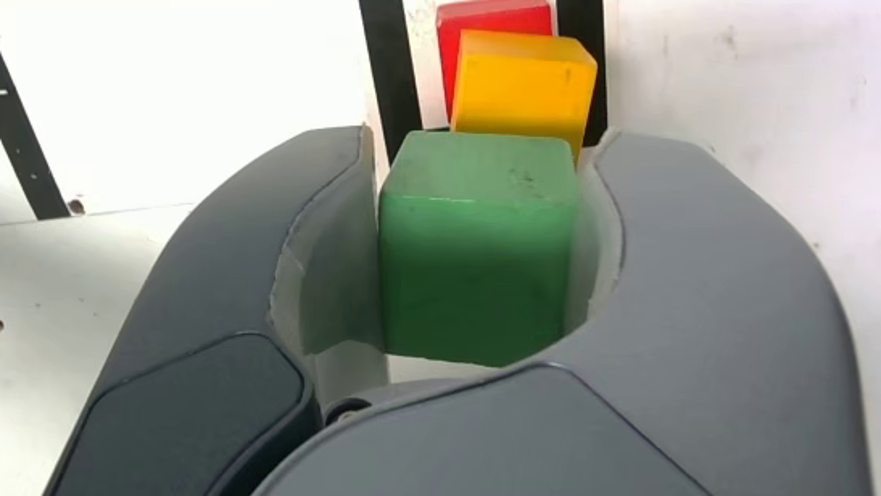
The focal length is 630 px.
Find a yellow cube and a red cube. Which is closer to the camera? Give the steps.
Yellow cube: at (525, 84), depth ≈ 18.7 cm
Red cube: at (525, 13), depth ≈ 22.0 cm
Depths: 18.7 < 22.0
Closer: yellow cube
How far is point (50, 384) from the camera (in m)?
0.38
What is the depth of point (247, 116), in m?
0.29
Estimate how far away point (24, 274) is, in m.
0.34
